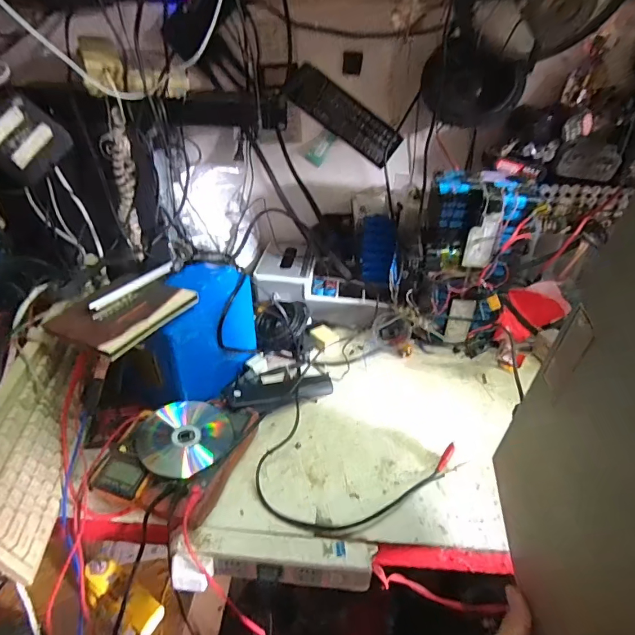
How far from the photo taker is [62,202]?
0.71 meters

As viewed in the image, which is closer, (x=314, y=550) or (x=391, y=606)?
(x=314, y=550)

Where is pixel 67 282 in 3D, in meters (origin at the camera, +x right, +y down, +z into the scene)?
(-0.362, -0.050, 0.597)

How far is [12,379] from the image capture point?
1.459 ft

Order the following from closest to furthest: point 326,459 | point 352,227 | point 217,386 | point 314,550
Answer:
point 314,550 → point 326,459 → point 217,386 → point 352,227

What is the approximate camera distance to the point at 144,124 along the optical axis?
1.999 feet

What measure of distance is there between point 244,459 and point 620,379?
43.3cm

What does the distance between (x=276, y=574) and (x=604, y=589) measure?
1.002ft

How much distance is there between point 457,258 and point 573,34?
12.42 inches

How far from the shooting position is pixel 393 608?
31.00 inches

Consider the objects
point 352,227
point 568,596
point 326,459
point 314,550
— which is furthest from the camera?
point 352,227

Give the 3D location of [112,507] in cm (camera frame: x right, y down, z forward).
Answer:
(-24.6, 22.8, 49.6)

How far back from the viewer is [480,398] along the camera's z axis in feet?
2.17

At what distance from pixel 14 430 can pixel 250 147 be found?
1.977 ft

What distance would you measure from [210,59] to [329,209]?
1.080 ft

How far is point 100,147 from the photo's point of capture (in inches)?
25.66

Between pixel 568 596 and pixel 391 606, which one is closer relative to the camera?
pixel 568 596

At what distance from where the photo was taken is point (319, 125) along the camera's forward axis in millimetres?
785

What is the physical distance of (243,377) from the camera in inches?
25.44

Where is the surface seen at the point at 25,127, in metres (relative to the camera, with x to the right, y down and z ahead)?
(-0.438, -0.284, 0.617)

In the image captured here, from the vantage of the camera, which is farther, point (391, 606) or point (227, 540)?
point (391, 606)

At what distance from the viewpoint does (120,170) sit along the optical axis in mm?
649

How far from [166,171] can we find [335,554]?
2.150 ft
